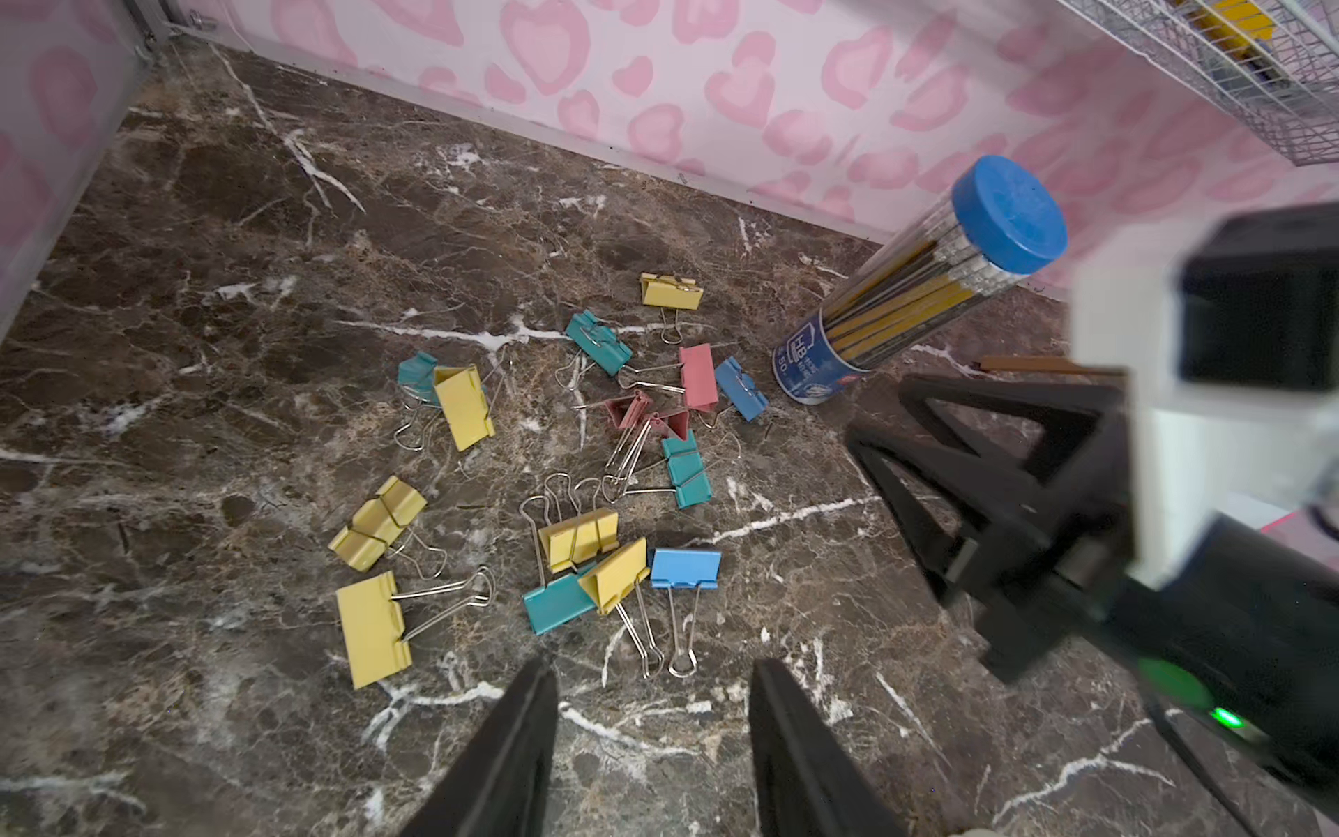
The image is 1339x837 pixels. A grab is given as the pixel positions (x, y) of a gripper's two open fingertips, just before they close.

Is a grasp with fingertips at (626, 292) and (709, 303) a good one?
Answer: Yes

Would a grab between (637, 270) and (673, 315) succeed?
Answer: No

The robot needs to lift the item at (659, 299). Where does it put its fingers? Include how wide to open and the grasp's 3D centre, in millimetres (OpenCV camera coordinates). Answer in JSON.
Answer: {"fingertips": [[665, 266], [672, 319]], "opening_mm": 50, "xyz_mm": [12, -103, 415]}

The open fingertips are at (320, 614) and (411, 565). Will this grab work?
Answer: Yes

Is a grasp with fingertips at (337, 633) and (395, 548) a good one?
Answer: No

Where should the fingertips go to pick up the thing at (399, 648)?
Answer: [[323, 687], [432, 593]]

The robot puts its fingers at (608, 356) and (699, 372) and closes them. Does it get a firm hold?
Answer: No

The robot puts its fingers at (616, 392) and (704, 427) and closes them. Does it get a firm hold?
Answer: Yes

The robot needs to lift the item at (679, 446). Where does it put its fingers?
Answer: [[611, 411], [697, 425]]

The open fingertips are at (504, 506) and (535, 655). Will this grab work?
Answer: No

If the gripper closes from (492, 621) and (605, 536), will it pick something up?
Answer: No

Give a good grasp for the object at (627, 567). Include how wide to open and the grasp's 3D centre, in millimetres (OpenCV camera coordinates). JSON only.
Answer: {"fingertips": [[591, 497], [597, 626]], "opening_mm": 79, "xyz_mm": [-41, 90, 317]}

